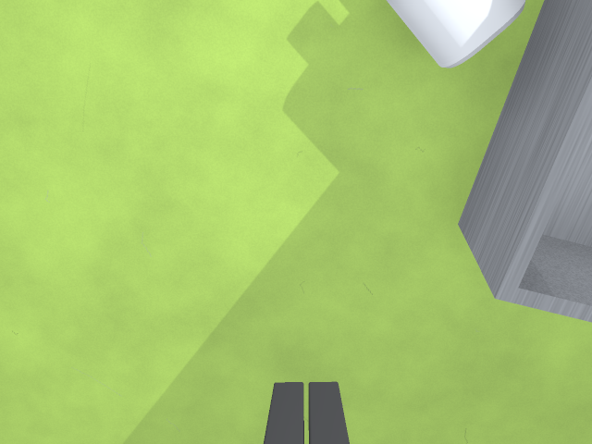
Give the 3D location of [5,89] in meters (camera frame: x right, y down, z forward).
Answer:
(-0.139, -0.063, 0.295)

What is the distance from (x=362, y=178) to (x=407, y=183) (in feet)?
0.075

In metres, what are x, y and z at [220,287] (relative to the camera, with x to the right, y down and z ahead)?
(-0.041, 0.036, 0.331)

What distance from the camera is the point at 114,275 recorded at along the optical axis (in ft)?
1.087

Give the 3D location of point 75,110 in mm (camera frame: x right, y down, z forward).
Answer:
(-107, -54, 297)

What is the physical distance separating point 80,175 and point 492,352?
0.795ft

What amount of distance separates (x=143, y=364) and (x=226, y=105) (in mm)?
161

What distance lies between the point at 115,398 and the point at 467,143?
24.9 centimetres

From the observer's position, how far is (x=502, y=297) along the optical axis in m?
0.239

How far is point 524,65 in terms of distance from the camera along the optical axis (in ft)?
0.890

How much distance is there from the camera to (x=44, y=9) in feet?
0.916

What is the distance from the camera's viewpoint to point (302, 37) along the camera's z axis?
0.911 ft

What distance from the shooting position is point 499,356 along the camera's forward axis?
340mm

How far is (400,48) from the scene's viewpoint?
277 millimetres

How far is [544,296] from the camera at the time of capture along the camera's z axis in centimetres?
23.8

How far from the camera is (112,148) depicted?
303 mm

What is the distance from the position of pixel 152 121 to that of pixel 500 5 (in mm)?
167
